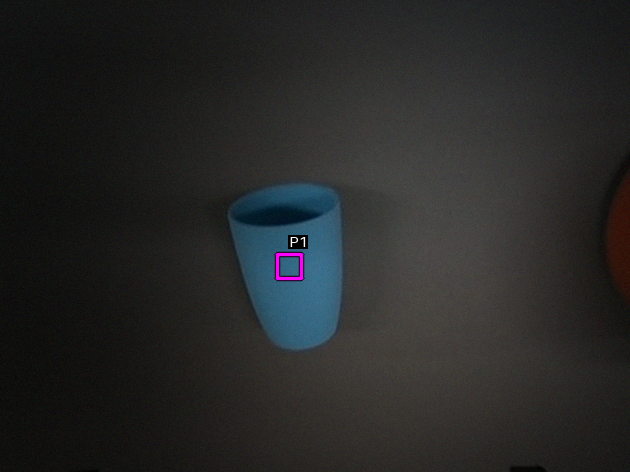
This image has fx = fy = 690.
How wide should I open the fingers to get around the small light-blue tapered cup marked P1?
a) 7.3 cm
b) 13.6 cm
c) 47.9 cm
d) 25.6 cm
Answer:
a
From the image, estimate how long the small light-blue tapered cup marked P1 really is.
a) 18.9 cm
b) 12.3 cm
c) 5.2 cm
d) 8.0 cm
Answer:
b
